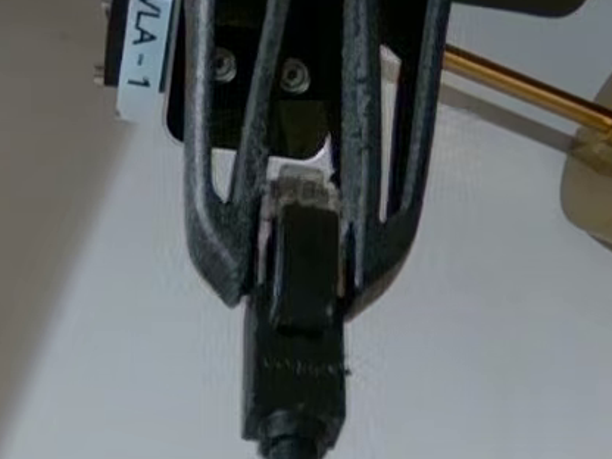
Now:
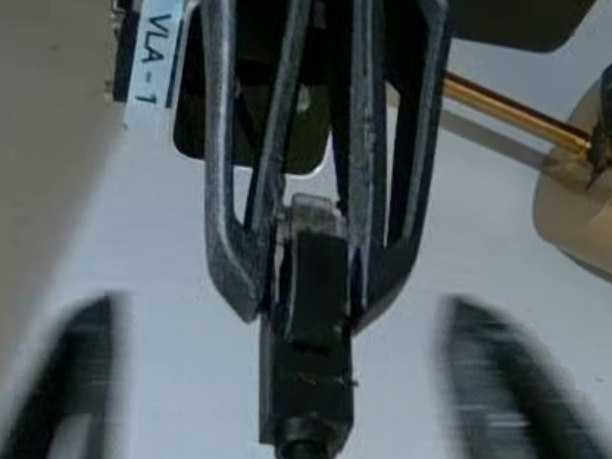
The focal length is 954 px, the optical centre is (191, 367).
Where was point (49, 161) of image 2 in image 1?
[63, 157]
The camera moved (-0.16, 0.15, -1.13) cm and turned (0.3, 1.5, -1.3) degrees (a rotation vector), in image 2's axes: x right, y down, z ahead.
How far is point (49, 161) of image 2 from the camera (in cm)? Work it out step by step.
Same point in image 1: (63, 157)
Lens distortion: small
With the camera's turn undone = (63, 157) rotated by (-0.3, -1.5, 1.3) degrees = (42, 158)
Shift in x = 42 − 49 = -7 px, too small to triangulate
Depth ≈ 55.8 cm
